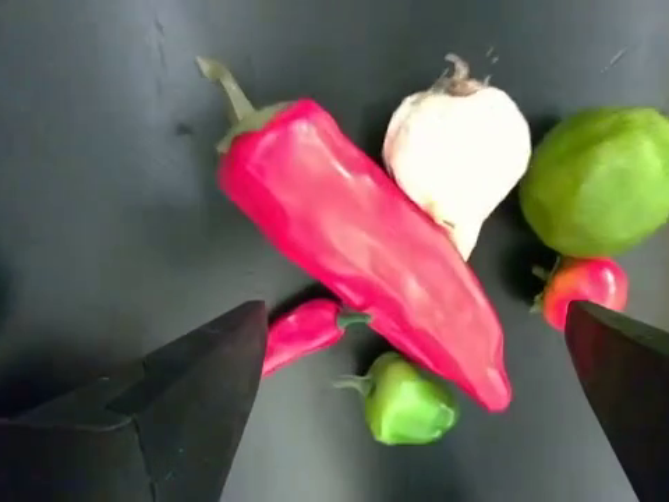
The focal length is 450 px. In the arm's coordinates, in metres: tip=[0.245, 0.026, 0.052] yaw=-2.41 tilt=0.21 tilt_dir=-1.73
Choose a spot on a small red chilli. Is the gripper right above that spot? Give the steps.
Small red chilli: at (303, 333)
Going straight down, the gripper lands at: (404, 287)
Gap right in the picture ≈ -0.031 m
Gap up in the picture ≈ -0.019 m
Picture right, in the arm's axes = (cos(yaw), sin(yaw)) = (cos(-2.41), sin(-2.41)) = (-0.744, -0.668)
Picture up, in the arm's axes = (-sin(yaw), cos(yaw)) = (0.668, -0.744)
Move = gap right × picture right + gap up × picture up = -0.031 × (-0.744, -0.668) + (-0.019) × (0.668, -0.744) = (0.010, 0.035) m
New position = tip + move = (0.245, 0.026) + (0.010, 0.035) = (0.255, 0.061) m
Distance to move = √(0.010² + 0.035²) = 0.036 m
Lined up (within 0.02 m)? 0.036 ≥ 0.02, so no
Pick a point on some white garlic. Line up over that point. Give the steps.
White garlic: at (462, 147)
Going straight down, the gripper lands at: (404, 287)
Gap right in the picture ≈ 0.014 m
Gap up in the picture ≈ 0.041 m
Picture right, in the arm's axes = (cos(yaw), sin(yaw)) = (cos(-2.41), sin(-2.41)) = (-0.744, -0.668)
Picture up, in the arm's axes = (-sin(yaw), cos(yaw)) = (0.668, -0.744)
Move = gap right × picture right + gap up × picture up = 0.014 × (-0.744, -0.668) + 0.041 × (0.668, -0.744) = (0.017, -0.040) m
New position = tip + move = (0.245, 0.026) + (0.017, -0.040) = (0.262, -0.014) m
Distance to move = √(0.017² + (-0.040)²) = 0.043 m
Lined up before the move (within 0.02 m)? 0.043 ≥ 0.02, so no
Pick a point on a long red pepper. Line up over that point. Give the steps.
Long red pepper: at (360, 244)
Going straight down, the gripper lands at: (404, 287)
Gap right in the picture ≈ -0.013 m
Gap up in the picture ≈ 0.013 m
Picture right, in the arm's axes = (cos(yaw), sin(yaw)) = (cos(-2.41), sin(-2.41)) = (-0.744, -0.668)
Picture up, in the arm's axes = (-sin(yaw), cos(yaw)) = (0.668, -0.744)
Move = gap right × picture right + gap up × picture up = -0.013 × (-0.744, -0.668) + 0.013 × (0.668, -0.744) = (0.018, -0.001) m
New position = tip + move = (0.245, 0.026) + (0.018, -0.001) = (0.263, 0.025) m
Distance to move = √(0.018² + (-0.001)²) = 0.018 m
Lined up before the move (within 0.02 m)? 0.018 < 0.02, so yes
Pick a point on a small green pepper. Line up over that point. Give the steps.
Small green pepper: at (406, 399)
Going straight down, the gripper lands at: (404, 287)
Gap right in the picture ≈ 0.002 m
Gap up in the picture ≈ -0.042 m
Picture right, in the arm's axes = (cos(yaw), sin(yaw)) = (cos(-2.41), sin(-2.41)) = (-0.744, -0.668)
Picture up, in the arm's axes = (-sin(yaw), cos(yaw)) = (0.668, -0.744)
Move = gap right × picture right + gap up × picture up = 0.002 × (-0.744, -0.668) + (-0.042) × (0.668, -0.744) = (-0.030, 0.030) m
New position = tip + move = (0.245, 0.026) + (-0.030, 0.030) = (0.215, 0.056) m
Distance to move = √((-0.030)² + 0.030²) = 0.042 m
Lined up before the move (within 0.02 m)? 0.042 ≥ 0.02, so no
